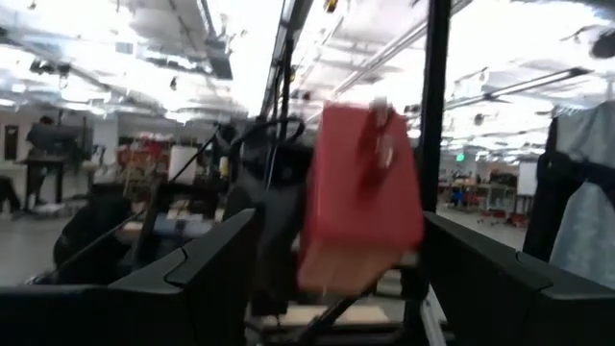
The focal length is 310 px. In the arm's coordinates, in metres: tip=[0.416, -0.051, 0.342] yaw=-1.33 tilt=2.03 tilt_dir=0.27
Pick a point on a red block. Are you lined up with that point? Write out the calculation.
Red block: at (363, 212)
Spot straight below the gripper: (335, 281)
Error right in the picture: about 0.004 m
Error up in the picture: about -0.027 m, ignoring height (the point only appears above the landing spot because of the viewpoint)
Picture right, in the arm's axes = (cos(yaw), sin(yaw)) = (cos(-1.33), sin(-1.33)) = (0.238, -0.971)
Picture up, in the arm's axes = (-sin(yaw), cos(yaw)) = (0.971, 0.238)
Move = error right * picture right + error up * picture up = 0.004 * (0.238, -0.971) + (-0.027) * (0.971, 0.238) = (-0.025, -0.010) m
New position = tip + move = (0.416, -0.051) + (-0.025, -0.010) = (0.391, -0.061) m
Distance to move = sqrt((-0.025)^2 + (-0.010)^2) = 0.027 m
Lined up (within 0.02 m)? 0.027 >= 0.02, so no
